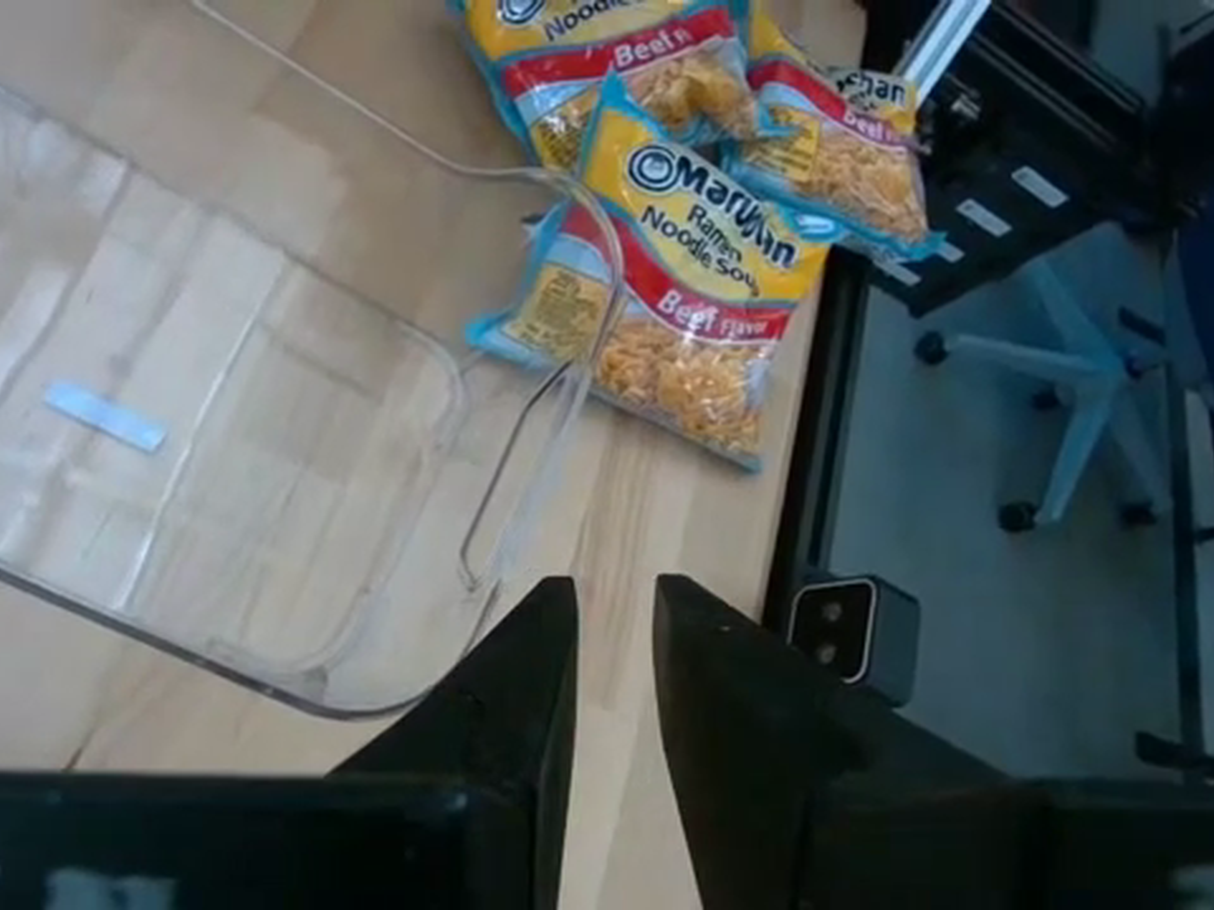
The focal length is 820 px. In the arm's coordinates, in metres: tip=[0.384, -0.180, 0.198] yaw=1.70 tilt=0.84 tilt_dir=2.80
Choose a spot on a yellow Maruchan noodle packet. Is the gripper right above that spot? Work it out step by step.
Yellow Maruchan noodle packet: pixel (838, 168)
Where the gripper would land: (296, 713)
Gap right in the image ≈ 0.226 m
Gap up in the image ≈ 0.268 m
Image right, in the arm's axes = (cos(yaw), sin(yaw)) = (cos(1.70), sin(1.70)) = (-0.129, 0.992)
Image up, in the arm's axes = (-sin(yaw), cos(yaw)) = (-0.992, -0.129)
Move = gap right × image right + gap up × image up = 0.226 × (-0.129, 0.992) + 0.268 × (-0.992, -0.129) = (-0.295, 0.190) m
New position = tip + move = (0.384, -0.180) + (-0.295, 0.190) = (0.089, 0.010) m
Length of the move = √((-0.295)² + 0.190²) = 0.351 m
Lined up (within 0.02 m)? 0.351 ≥ 0.02, so no
